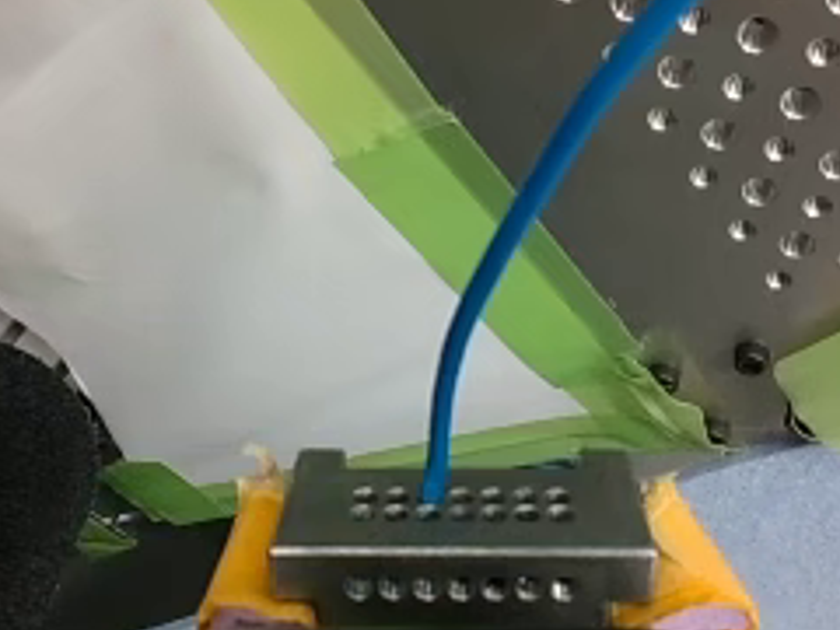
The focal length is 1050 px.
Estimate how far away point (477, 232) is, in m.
0.307
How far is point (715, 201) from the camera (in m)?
0.271
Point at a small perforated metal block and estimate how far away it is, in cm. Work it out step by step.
Position in the image: (516, 554)
Opposite edges: (278, 539), (649, 539)
Span in the image = 649 - 278 = 371 px
Actual span ≈ 3.9 cm
Depth = focal length * actual span / span in the image = 1050 * 3.9 / 371 = 11.0 cm
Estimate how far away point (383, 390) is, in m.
0.395
